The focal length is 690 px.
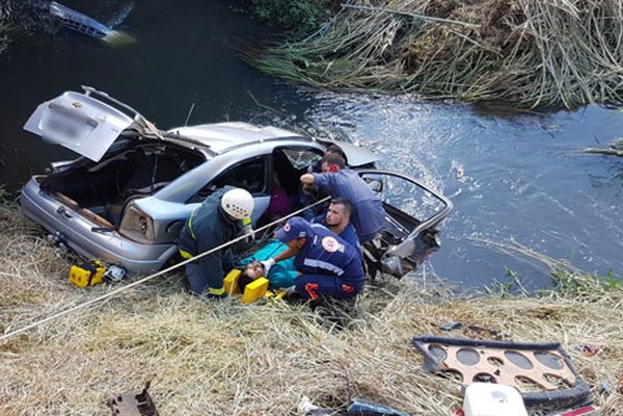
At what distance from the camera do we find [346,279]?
251 inches

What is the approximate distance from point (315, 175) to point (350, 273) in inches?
46.6

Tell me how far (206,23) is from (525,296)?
425 inches

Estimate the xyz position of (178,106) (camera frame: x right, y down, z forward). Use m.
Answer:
(-2.37, -1.80, 12.18)

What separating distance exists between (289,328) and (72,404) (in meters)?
1.86

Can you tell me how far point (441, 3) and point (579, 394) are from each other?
11789 mm

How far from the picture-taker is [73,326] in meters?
5.66

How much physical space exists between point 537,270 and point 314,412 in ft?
17.6

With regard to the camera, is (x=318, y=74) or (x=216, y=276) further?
(x=318, y=74)

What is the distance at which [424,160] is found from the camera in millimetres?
11492

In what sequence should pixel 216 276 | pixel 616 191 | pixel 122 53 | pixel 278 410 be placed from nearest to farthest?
pixel 278 410 → pixel 216 276 → pixel 616 191 → pixel 122 53

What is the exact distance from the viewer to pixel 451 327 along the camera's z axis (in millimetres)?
6309

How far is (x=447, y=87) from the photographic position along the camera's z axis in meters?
13.9

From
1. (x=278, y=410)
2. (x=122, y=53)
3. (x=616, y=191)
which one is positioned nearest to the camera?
(x=278, y=410)

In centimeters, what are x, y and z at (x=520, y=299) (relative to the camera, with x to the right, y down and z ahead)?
(241, 105, 791)

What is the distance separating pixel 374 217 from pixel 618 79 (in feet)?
31.9

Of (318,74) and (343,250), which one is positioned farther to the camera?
(318,74)

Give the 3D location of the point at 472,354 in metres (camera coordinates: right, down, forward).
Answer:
(1.27, 1.14, 5.37)

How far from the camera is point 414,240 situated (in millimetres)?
7406

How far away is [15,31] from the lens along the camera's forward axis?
14.3 meters

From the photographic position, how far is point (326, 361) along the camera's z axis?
17.0 ft

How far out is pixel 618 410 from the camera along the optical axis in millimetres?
5039
